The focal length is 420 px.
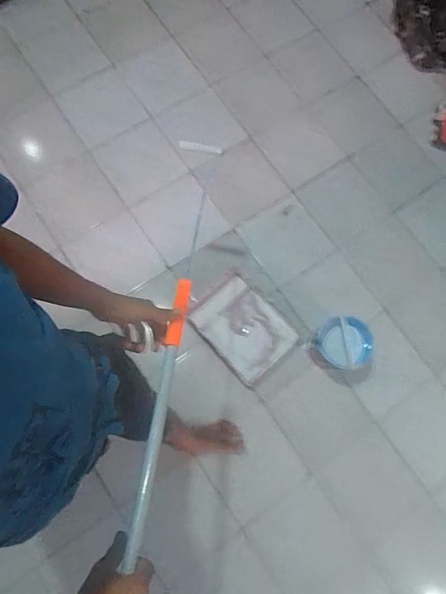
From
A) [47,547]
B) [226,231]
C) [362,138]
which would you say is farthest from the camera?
[362,138]

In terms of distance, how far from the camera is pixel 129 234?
1702 mm

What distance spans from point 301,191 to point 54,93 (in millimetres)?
1194

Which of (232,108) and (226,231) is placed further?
(232,108)

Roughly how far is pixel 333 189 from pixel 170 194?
0.686 metres

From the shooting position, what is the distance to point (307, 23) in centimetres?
211.8

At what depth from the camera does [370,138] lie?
6.155ft

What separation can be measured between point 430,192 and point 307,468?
121.4 centimetres

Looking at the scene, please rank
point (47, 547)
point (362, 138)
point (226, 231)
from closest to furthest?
point (47, 547) < point (226, 231) < point (362, 138)

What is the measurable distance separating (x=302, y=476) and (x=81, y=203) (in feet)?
4.448

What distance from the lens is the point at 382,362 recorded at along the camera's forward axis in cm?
155.6

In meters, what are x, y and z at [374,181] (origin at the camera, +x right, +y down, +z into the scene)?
(0.642, -0.493, 1.799)

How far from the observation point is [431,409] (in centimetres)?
153.9

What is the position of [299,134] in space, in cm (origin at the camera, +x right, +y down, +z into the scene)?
(34.2, -72.4, 188.3)

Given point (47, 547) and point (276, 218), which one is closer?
point (47, 547)

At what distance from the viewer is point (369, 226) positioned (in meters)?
1.738

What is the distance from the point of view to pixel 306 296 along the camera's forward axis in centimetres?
164.9

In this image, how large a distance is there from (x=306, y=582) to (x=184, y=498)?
0.478m

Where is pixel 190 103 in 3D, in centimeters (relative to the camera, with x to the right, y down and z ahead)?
(-14.5, -85.7, 187.3)

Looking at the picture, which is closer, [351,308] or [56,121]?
[351,308]

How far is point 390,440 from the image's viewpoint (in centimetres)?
150.7

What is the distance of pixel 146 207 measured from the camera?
175.6 cm

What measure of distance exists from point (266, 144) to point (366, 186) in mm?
465
